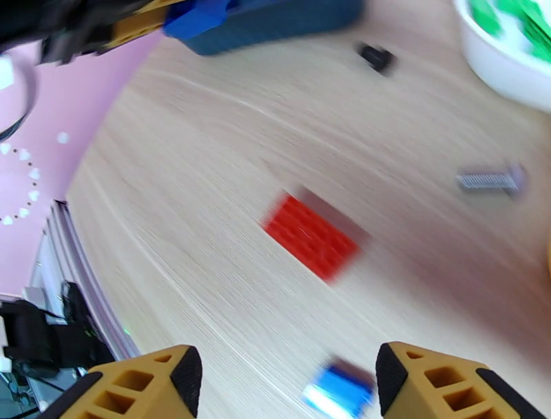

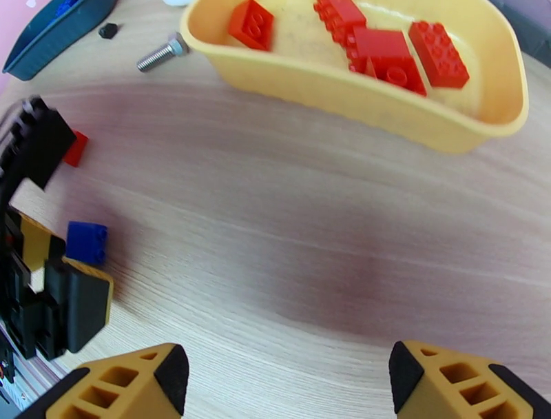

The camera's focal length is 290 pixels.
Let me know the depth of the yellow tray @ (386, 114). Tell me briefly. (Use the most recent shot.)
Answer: Approximately 157 mm.
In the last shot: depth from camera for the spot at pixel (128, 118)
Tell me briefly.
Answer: Roughly 220 mm.
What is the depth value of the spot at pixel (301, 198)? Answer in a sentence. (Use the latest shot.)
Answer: That's 189 mm.
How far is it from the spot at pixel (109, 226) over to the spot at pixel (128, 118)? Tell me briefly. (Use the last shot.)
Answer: Roughly 98 mm.
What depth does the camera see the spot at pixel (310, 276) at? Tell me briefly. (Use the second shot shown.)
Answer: 179 mm or so.
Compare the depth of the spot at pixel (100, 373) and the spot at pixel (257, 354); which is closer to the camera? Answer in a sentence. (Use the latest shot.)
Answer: Pretty sure it's the spot at pixel (100, 373).
